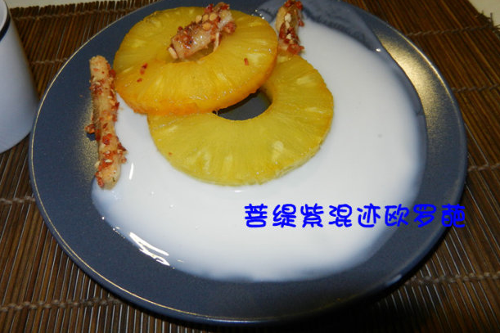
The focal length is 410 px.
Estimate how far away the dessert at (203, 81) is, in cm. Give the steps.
Opposite edges: (91, 97), (333, 97)
Physical size ≈ 13.1 cm
Size in the image = 333 - 91 = 242 px
Depth = focal length · physical size / size in the image = 410 · 13.1 / 242 = 22.2 cm
